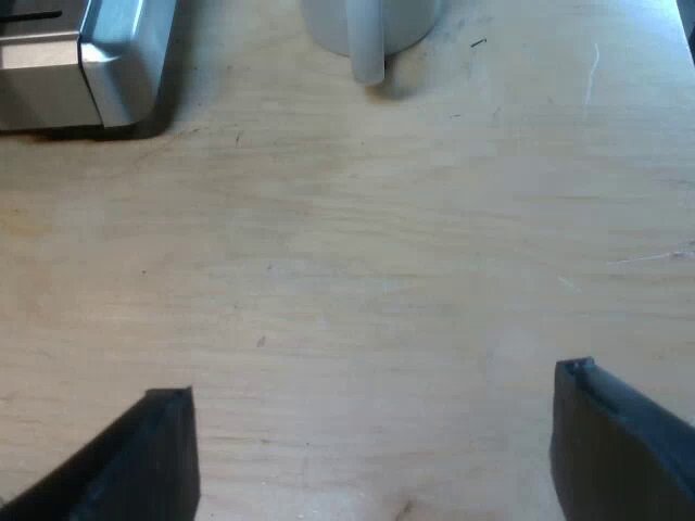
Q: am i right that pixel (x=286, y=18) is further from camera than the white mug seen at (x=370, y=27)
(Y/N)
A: Y.
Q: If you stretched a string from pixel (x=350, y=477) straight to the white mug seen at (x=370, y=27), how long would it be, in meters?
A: Approximately 0.199 m.
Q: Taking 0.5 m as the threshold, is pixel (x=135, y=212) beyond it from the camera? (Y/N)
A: N.
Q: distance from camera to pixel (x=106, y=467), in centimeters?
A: Approximately 8.1 cm.
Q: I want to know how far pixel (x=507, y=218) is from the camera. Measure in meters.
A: Approximately 0.313 m.
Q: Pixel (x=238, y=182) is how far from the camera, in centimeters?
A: Approximately 33.9 cm.
